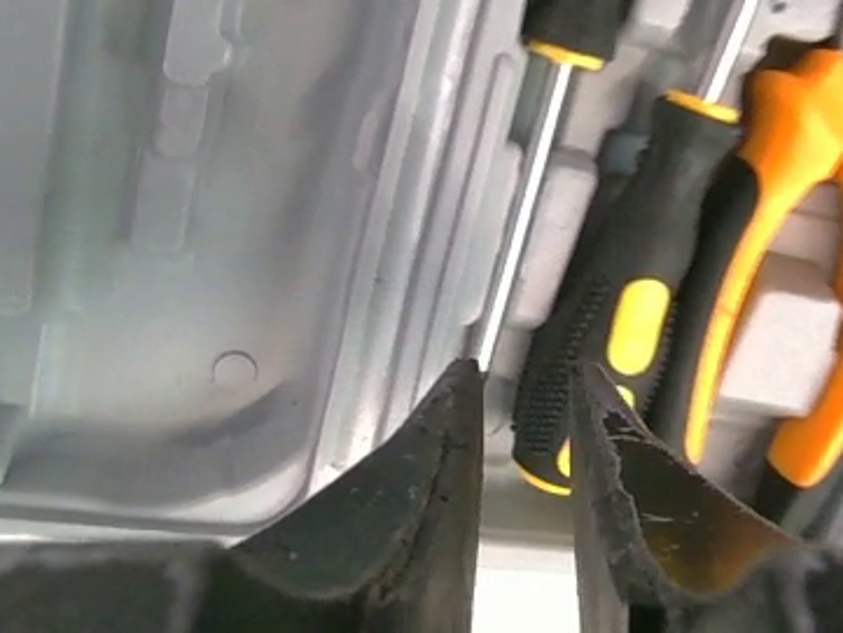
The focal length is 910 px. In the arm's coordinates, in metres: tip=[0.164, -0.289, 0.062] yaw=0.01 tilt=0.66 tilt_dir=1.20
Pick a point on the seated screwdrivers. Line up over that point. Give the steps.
Seated screwdrivers: pixel (636, 304)
Where the gripper would land: (476, 319)
Error right in the image ≈ 0.029 m
Error up in the image ≈ 0.004 m
Image right, in the arm's axes = (cos(yaw), sin(yaw)) = (cos(0.01), sin(0.01)) = (1.000, 0.010)
Image up, in the arm's axes = (-sin(yaw), cos(yaw)) = (-0.010, 1.000)
Move = error right × image right + error up × image up = 0.029 × (1.000, 0.010) + 0.004 × (-0.010, 1.000) = (0.029, 0.004) m
Target = tip + move = (0.164, -0.289) + (0.029, 0.004) = (0.193, -0.285) m
Length of the move = √(0.029² + 0.004²) = 0.029 m
Already lined up (within 0.02 m)? 0.029 ≥ 0.02, so no
